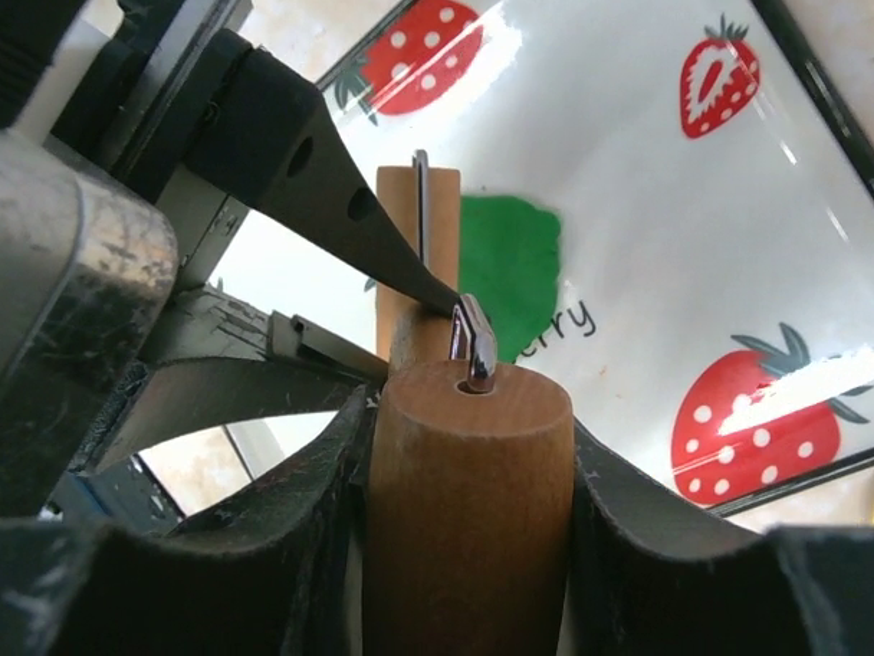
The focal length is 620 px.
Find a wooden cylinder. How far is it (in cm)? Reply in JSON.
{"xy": [472, 451], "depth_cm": 8.4}
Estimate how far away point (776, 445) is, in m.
0.264
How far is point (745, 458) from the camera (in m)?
0.270
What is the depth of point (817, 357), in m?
0.252
